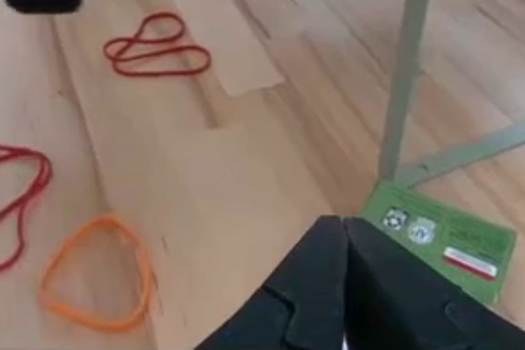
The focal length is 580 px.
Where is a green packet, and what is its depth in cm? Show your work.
Position in the image: (461, 244)
Edge pixels: (364, 214), (506, 270)
Span in the image = sqrt((506 - 364)^2 + (270 - 214)^2) = 153 px
Real span: about 7.1 cm
Distance = focal length * real span / span in the image = 580 * 7.1 / 153 = 26.9 cm
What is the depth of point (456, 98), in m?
0.394
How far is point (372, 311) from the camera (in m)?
0.078
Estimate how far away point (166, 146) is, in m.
0.355
